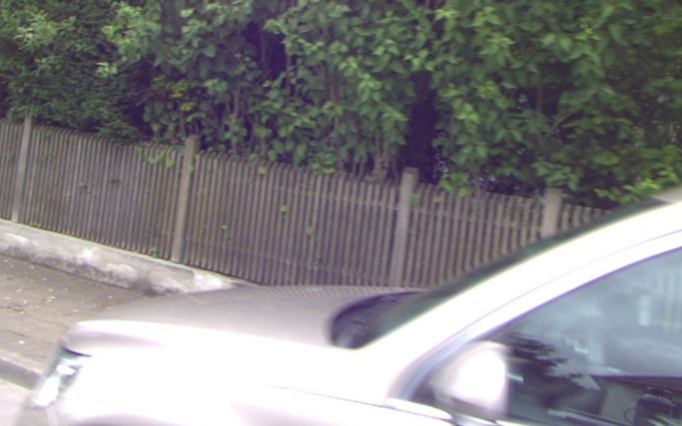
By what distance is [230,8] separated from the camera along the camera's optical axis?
5.91 meters

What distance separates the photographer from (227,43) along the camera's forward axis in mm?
6313

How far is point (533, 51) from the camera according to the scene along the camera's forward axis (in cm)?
549

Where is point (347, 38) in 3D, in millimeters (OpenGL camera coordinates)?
(41, 1132, -5639)

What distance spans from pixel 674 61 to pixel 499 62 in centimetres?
101

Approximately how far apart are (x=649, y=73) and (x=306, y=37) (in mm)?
2342

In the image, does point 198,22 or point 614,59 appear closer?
point 614,59

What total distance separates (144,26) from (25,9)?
5.30ft

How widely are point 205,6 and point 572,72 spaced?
8.70 feet

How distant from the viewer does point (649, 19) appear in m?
5.56

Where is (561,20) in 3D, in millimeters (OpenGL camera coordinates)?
(1429, 1218, -5544)

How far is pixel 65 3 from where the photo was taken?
23.0ft

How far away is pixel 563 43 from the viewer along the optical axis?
5.24 meters

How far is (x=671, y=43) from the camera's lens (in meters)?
5.09

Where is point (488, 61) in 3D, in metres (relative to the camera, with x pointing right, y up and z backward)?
(0.93, 0.92, -5.34)

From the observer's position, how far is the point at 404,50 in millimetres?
5592

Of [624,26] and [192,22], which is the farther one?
[192,22]

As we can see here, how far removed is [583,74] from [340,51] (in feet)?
5.09

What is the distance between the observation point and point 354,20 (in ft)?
18.5

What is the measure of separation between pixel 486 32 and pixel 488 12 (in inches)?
4.5
